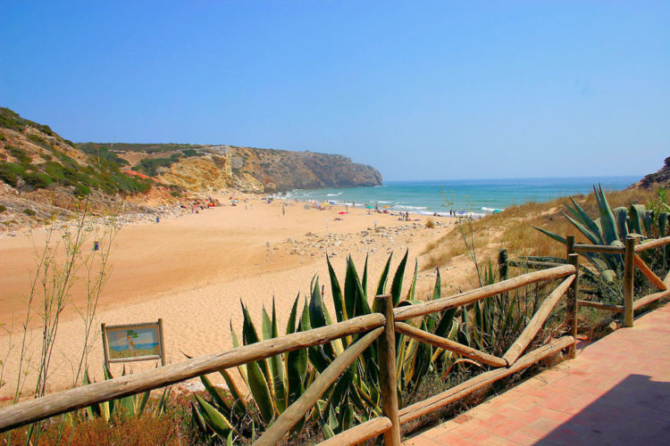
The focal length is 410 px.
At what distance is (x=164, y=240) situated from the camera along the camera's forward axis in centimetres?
2009

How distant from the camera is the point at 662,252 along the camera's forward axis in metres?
5.72

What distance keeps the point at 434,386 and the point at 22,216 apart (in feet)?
78.9

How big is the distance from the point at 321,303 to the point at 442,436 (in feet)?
3.75

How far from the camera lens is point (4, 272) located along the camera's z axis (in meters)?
13.4

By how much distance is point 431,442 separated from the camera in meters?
2.54

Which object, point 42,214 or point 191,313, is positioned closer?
point 191,313

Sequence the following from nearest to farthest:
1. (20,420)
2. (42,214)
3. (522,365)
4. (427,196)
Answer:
1. (20,420)
2. (522,365)
3. (42,214)
4. (427,196)

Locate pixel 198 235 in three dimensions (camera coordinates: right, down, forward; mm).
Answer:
(-7277, 692, 21891)

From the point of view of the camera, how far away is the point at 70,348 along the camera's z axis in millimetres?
7688

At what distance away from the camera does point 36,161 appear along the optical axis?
86.0ft

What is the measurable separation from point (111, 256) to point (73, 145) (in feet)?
80.7

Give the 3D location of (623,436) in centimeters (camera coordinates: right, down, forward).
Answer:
(177, 131, 251)

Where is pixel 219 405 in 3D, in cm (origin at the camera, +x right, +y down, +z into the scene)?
(-87, 137, 306)

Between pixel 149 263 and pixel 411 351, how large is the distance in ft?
47.6

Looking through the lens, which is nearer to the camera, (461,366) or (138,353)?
(461,366)

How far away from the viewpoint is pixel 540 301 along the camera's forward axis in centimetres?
407

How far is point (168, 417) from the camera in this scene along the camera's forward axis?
2.81 metres

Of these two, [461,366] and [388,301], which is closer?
[388,301]

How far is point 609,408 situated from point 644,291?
3.26 metres

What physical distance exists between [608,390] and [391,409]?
200 cm

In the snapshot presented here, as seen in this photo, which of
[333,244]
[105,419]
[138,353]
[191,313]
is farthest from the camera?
[333,244]

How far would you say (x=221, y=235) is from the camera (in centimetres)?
2264
